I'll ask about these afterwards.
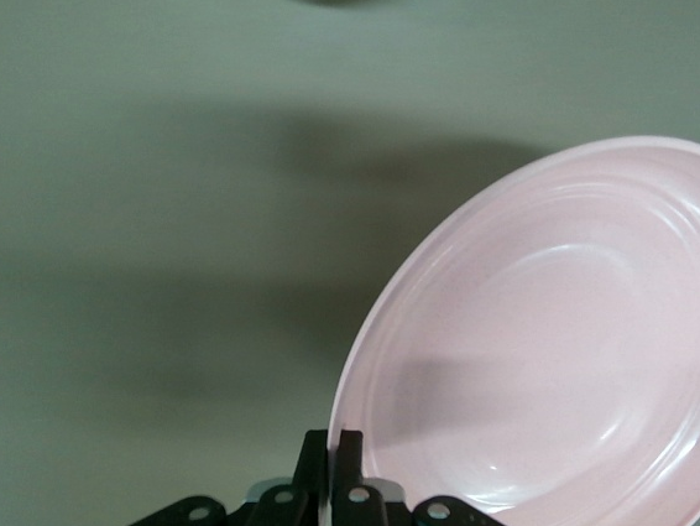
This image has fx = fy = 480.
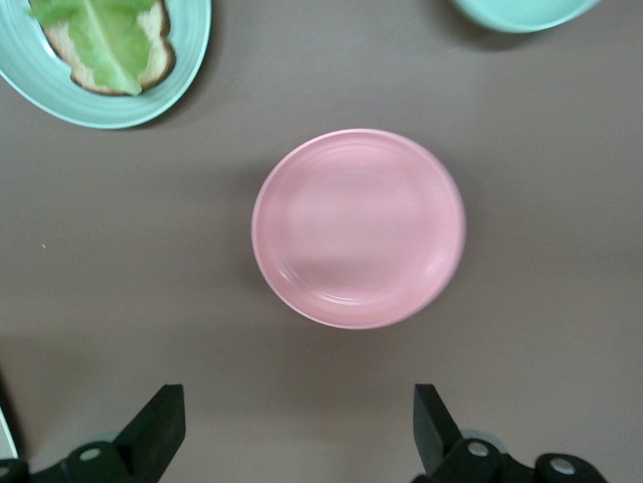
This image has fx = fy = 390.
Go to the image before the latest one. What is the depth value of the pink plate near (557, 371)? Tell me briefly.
About 17.6cm.
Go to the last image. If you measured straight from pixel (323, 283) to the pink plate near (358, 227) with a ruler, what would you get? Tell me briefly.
They're about 6.8cm apart.
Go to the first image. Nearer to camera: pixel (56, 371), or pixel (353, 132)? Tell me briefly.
Pixel (353, 132), I think.
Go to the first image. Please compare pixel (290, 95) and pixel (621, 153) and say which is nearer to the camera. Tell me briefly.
Pixel (621, 153), I think.
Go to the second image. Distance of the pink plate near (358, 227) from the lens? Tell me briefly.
I'd estimate 38.9cm.
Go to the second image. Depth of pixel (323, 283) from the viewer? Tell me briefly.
About 40.4cm from the camera.
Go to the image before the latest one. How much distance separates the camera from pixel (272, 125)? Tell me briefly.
Looks like 28.2cm.
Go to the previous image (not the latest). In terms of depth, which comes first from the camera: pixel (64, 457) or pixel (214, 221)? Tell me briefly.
Pixel (214, 221).
